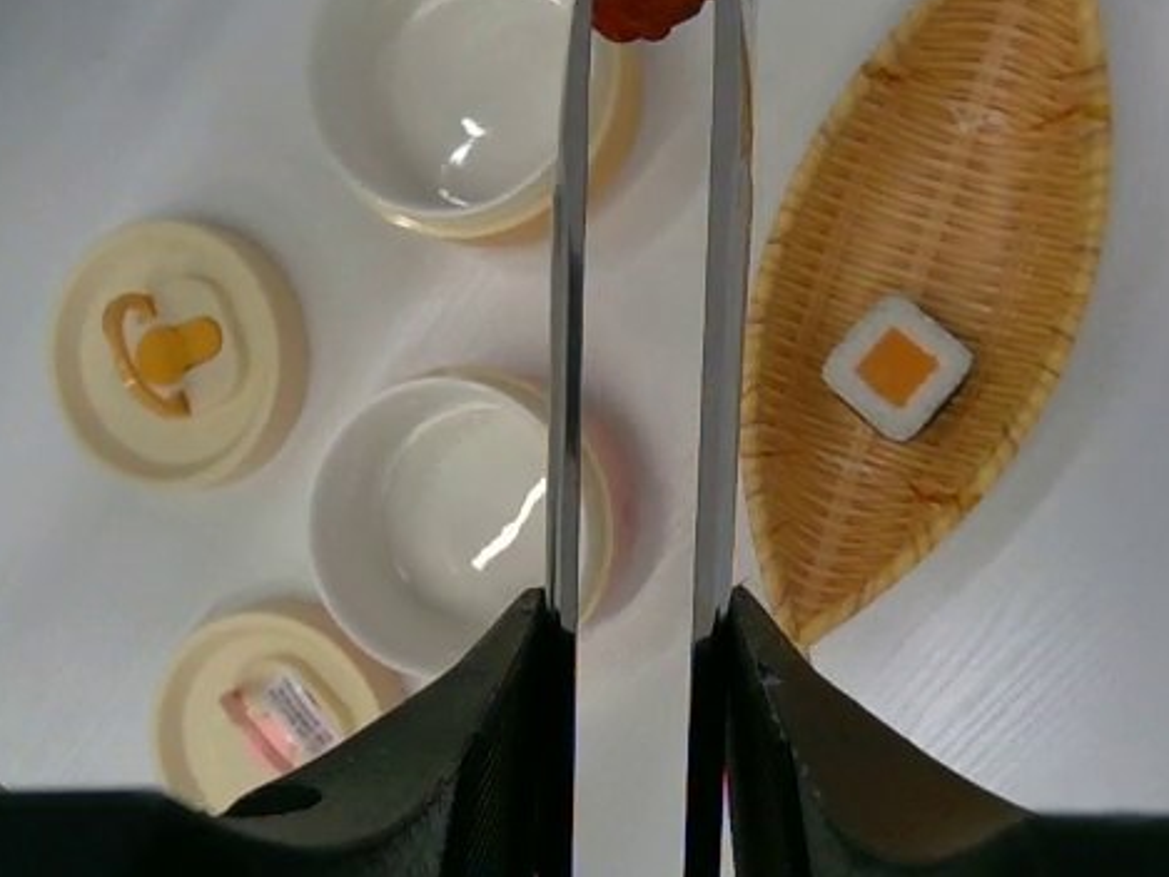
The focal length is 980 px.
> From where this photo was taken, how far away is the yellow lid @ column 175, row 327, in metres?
About 0.406 m.
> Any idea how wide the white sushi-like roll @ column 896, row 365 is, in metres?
Probably around 0.039 m.
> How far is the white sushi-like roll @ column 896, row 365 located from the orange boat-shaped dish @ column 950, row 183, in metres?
Close to 0.072 m.
